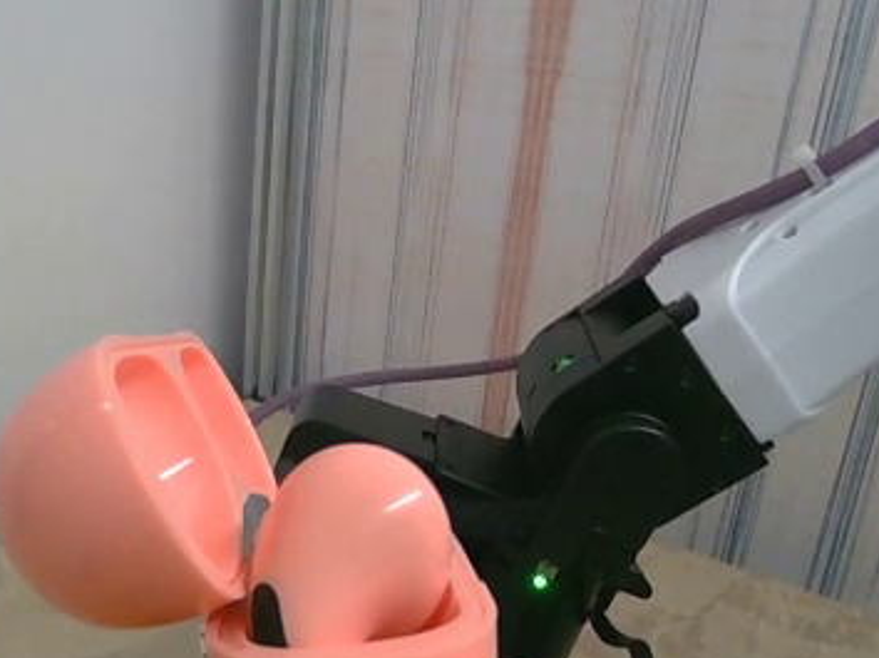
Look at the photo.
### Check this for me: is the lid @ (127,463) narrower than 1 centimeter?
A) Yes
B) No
B)

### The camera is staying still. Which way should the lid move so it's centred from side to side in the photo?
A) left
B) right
B)

